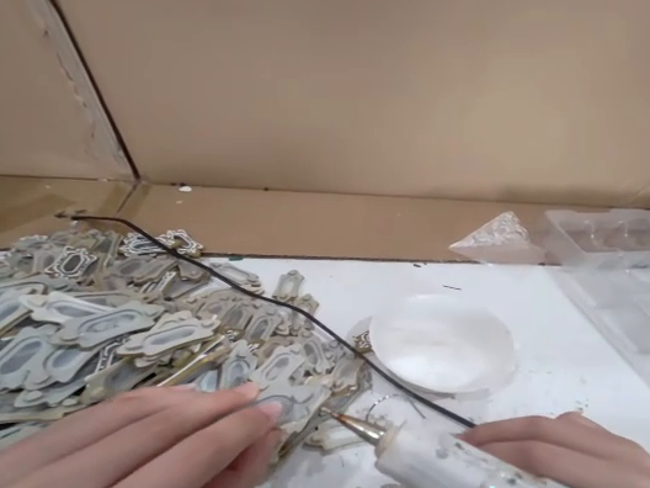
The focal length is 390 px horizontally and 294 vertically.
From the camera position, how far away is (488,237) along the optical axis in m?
0.45

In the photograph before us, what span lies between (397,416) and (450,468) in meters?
0.17

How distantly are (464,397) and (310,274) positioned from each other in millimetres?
216

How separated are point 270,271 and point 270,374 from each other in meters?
0.18

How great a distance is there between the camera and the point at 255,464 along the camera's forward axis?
14.5cm

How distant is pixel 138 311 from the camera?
25.3 cm

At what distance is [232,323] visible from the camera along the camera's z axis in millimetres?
321

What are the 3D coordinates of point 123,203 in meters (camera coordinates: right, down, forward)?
(-0.224, -0.054, 0.491)

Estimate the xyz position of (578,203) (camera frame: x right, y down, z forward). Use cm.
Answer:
(37.7, -8.0, 55.7)

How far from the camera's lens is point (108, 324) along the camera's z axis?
0.798ft

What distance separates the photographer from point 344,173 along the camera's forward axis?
52.6 cm

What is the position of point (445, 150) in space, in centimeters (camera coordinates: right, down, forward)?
(15.2, -15.0, 50.3)

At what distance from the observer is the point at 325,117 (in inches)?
19.67

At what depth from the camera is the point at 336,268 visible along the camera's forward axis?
417 mm

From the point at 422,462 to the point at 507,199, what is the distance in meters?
0.54

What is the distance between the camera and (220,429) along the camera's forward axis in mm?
125
